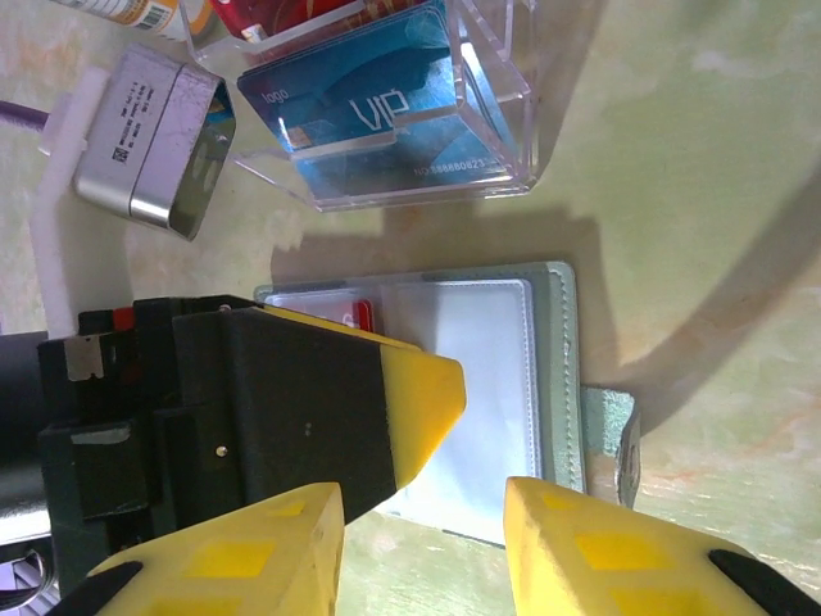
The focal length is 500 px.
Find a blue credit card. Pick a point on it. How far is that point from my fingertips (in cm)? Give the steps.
Where the fingertips would meet: at (423, 504), depth ≈ 9.3 cm
Blue credit card: at (338, 102), depth ≈ 16.5 cm
Ahead = object depth - fingertip depth = 16.5 - 9.3 = 7.2 cm
Right of the fingertips ≈ -2.7 cm
Down from the fingertips ≈ -10.5 cm
Distance = √(ahead² + right² + down²) = √(7.2² + (-2.7)² + (-10.5)²) = 13.0 cm
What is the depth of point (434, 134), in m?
0.159
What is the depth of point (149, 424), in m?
0.108
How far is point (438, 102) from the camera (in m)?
0.149
